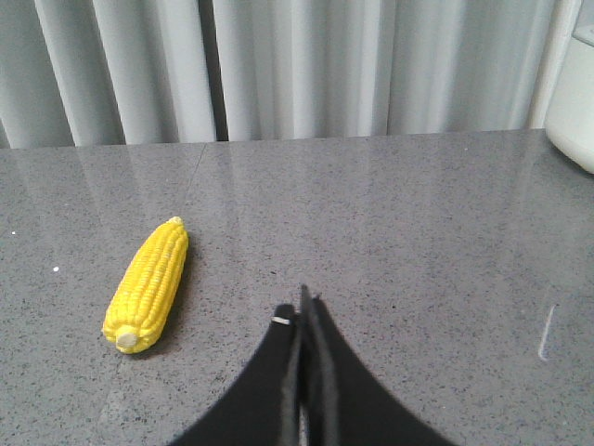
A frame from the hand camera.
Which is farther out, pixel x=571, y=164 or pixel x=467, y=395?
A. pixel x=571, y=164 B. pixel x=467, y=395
A. pixel x=571, y=164
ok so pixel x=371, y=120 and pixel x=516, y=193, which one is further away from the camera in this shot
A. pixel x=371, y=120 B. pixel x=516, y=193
A. pixel x=371, y=120
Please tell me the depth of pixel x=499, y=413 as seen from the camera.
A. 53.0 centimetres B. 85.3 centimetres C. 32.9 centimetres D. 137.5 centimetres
C. 32.9 centimetres
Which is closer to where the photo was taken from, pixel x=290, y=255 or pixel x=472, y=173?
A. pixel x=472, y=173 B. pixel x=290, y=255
B. pixel x=290, y=255
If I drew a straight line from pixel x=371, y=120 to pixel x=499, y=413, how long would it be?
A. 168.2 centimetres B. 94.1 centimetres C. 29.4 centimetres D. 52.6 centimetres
D. 52.6 centimetres
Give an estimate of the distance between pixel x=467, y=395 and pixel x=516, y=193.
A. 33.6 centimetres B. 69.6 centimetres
A. 33.6 centimetres
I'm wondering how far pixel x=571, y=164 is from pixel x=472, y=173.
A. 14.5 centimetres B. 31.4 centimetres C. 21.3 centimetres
A. 14.5 centimetres
